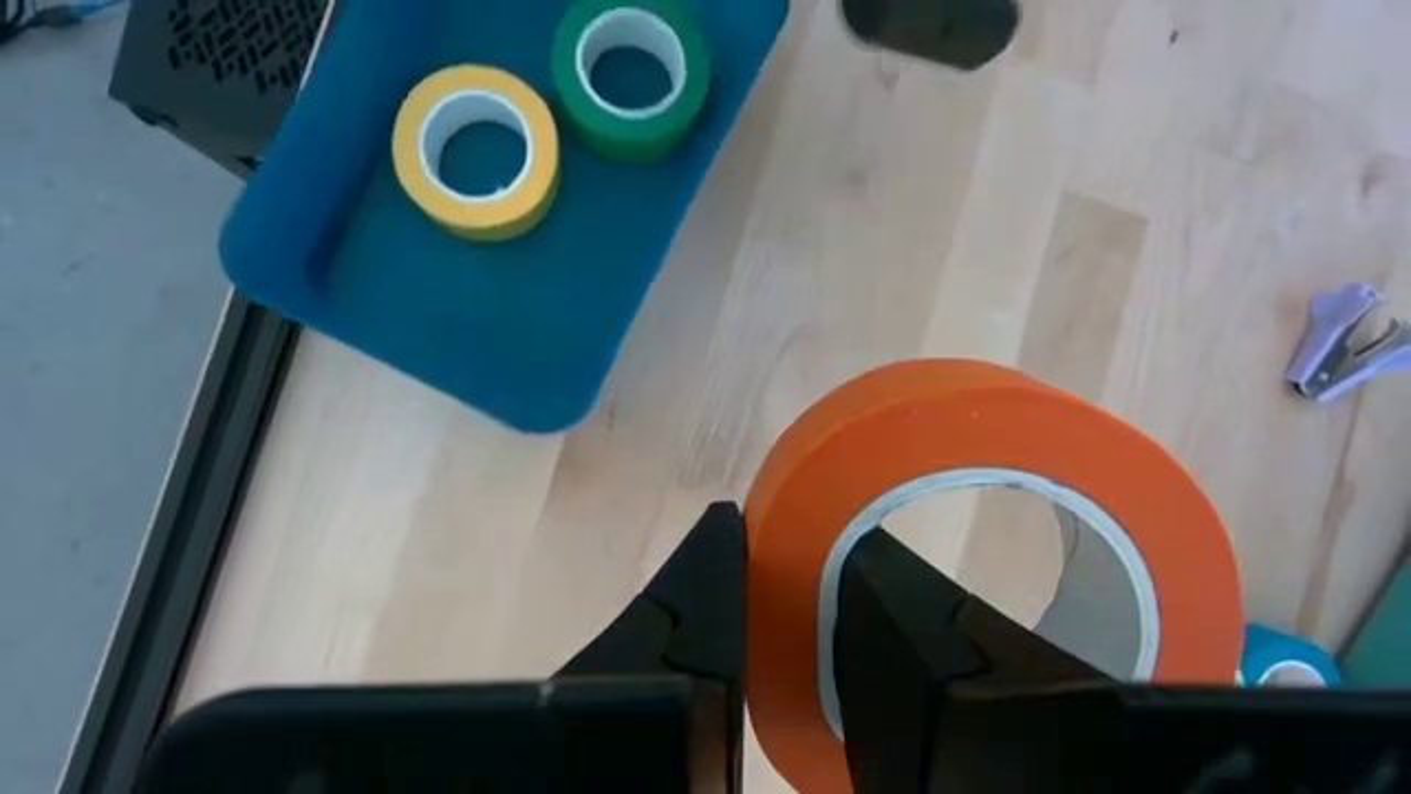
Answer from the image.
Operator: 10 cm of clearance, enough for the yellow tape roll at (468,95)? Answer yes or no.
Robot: yes
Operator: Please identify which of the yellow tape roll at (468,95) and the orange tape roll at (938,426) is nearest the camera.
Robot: orange tape roll
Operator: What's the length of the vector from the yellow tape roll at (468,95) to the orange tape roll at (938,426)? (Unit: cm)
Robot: 24.8
